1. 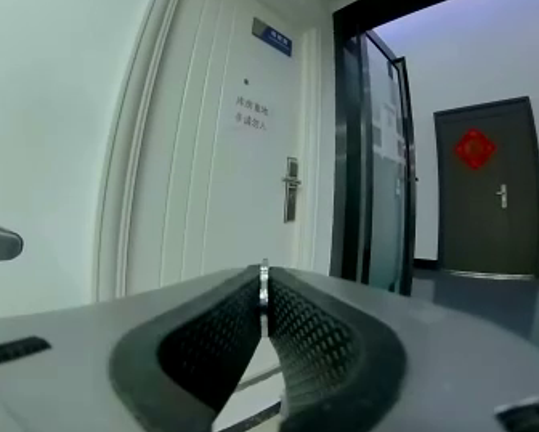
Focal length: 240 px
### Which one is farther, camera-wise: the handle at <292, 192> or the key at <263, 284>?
handle

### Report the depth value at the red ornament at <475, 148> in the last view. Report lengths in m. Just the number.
2.73

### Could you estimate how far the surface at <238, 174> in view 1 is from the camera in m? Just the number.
1.04

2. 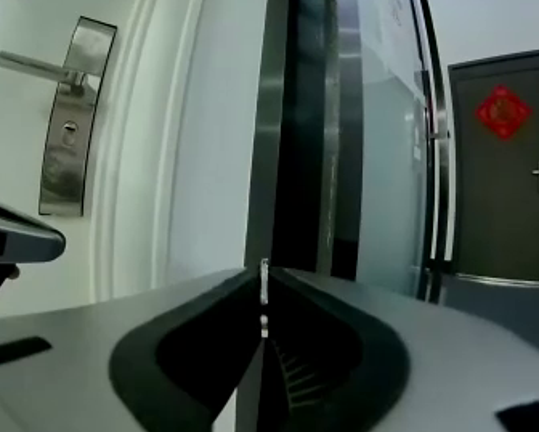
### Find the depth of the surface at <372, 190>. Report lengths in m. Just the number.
0.57

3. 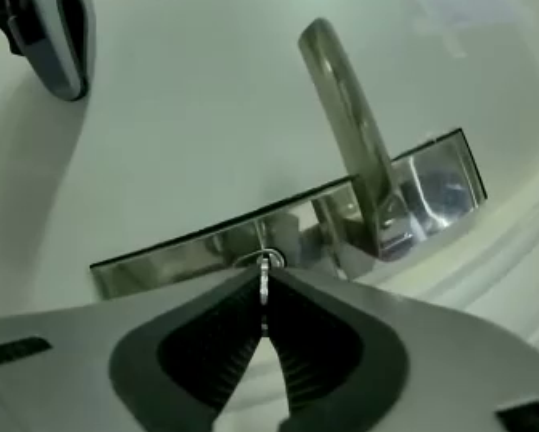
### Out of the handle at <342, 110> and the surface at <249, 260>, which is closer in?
handle at <342, 110>

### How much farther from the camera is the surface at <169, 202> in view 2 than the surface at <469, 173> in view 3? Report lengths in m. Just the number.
0.21

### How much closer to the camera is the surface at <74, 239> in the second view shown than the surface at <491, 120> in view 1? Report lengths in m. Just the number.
2.17

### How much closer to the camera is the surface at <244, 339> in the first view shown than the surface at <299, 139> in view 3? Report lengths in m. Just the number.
0.07

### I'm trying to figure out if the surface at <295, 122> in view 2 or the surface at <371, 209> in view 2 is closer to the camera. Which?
surface at <295, 122> in view 2

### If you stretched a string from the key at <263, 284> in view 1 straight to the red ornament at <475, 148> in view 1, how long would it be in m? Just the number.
4.01

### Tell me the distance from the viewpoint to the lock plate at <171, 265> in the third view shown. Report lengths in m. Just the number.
0.17

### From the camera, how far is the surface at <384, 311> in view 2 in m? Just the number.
0.08

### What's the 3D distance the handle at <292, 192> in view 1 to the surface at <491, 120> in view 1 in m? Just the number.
3.42

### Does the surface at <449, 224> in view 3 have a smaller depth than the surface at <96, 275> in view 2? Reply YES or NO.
YES.

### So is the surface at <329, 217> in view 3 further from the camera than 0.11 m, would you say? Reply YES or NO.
YES.

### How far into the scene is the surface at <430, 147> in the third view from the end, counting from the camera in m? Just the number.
3.22

